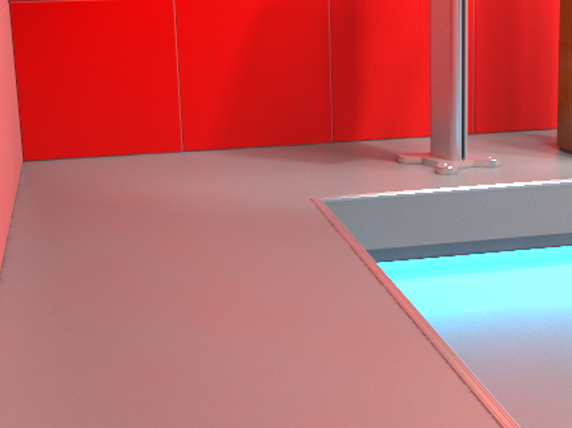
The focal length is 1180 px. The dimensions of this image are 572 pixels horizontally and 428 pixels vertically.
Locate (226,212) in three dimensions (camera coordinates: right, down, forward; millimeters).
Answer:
(-152, -5, 3100)

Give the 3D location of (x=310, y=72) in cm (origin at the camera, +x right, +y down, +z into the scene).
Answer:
(8, -47, 391)

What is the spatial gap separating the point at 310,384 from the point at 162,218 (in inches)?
47.0

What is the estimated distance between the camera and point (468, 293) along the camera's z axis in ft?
10.4

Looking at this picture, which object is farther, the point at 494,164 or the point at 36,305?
the point at 494,164

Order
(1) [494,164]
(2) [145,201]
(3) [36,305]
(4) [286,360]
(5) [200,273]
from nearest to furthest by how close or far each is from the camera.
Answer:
(4) [286,360] < (3) [36,305] < (5) [200,273] < (2) [145,201] < (1) [494,164]

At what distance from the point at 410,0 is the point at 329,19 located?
11.1 inches

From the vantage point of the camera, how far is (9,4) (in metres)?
3.70

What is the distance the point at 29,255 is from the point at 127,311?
1.65 feet

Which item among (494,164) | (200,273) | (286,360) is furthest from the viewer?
(494,164)

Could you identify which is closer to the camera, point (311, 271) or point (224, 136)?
point (311, 271)

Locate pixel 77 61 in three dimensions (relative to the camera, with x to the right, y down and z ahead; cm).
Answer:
(-65, -48, 378)

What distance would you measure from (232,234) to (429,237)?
655 millimetres

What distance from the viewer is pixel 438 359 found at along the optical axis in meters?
2.03

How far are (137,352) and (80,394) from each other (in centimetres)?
19

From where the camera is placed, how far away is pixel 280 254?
8.85ft

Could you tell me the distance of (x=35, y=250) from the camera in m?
2.81

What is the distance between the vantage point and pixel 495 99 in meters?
4.04

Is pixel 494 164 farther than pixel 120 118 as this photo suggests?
No

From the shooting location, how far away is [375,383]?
6.37ft

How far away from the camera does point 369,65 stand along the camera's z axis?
155 inches

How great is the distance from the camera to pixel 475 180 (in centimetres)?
337

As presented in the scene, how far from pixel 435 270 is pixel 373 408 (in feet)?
5.14
